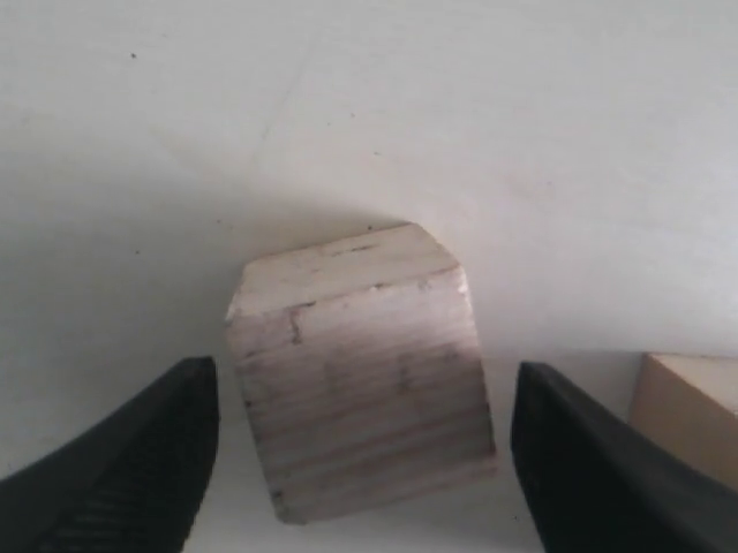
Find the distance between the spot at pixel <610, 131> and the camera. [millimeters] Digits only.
164
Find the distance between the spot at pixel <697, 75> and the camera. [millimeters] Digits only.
163
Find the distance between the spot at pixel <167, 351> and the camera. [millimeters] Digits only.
163
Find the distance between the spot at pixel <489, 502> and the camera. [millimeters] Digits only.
188
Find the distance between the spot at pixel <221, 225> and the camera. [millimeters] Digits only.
156
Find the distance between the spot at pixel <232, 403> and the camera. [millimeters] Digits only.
169
